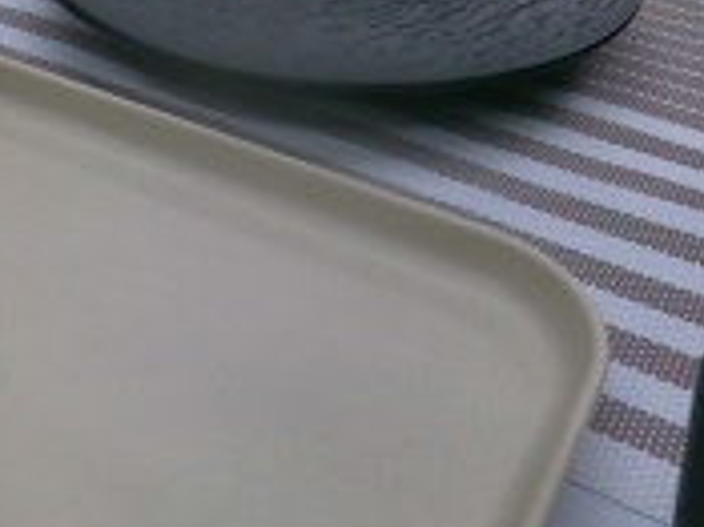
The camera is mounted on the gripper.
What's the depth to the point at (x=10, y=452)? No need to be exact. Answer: 6 inches
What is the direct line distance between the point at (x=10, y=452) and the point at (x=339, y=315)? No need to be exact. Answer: 3 inches
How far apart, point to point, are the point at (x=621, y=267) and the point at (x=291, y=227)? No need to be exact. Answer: 3 inches
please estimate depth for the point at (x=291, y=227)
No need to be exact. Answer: 9 inches
